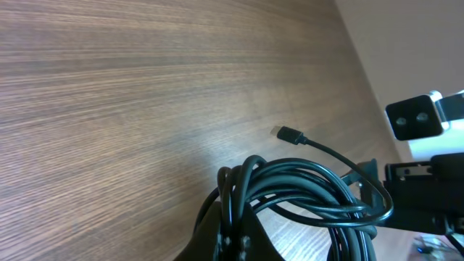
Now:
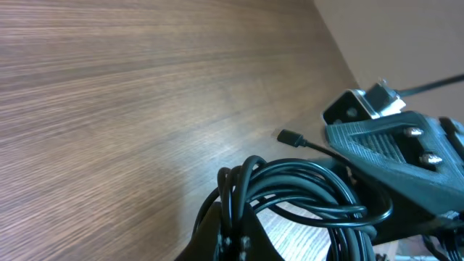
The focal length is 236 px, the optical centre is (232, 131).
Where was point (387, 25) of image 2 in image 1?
[414, 45]
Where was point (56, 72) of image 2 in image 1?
[95, 60]
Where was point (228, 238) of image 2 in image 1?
on the gripper
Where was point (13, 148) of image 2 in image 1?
[50, 128]
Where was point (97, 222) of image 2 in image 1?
[118, 209]
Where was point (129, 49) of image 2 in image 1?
[163, 44]
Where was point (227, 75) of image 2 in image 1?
[252, 79]
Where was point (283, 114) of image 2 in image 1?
[302, 123]
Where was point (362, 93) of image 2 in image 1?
moved
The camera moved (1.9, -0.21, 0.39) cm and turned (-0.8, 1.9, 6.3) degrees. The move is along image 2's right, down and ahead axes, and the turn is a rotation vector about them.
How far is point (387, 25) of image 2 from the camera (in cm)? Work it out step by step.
Match in image 1: (414, 45)
Lens distortion: small
With the camera's turn undone = (414, 45) rotated by (0.8, -1.9, -6.3) degrees = (392, 25)
Shift in x = 392 - 387 = 5 px, too small to triangulate
Depth: about 66.3 cm
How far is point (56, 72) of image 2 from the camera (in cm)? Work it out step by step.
Match in image 1: (95, 60)
Lens distortion: small
With the camera's turn undone = (95, 60) rotated by (0.8, -1.9, -6.3) degrees = (76, 71)
Shift in x = 76 - 56 = 20 px
Pixels from centre = 76 - 232 = -156 px
Depth = (focal length * move right - pixels from centre * move ahead) / shift = (236 * 1.9 - (-156) * 0.39) / 20 = (448.4 - (-60.84)) / 20 = 509.24 / 20 = 25.5 cm
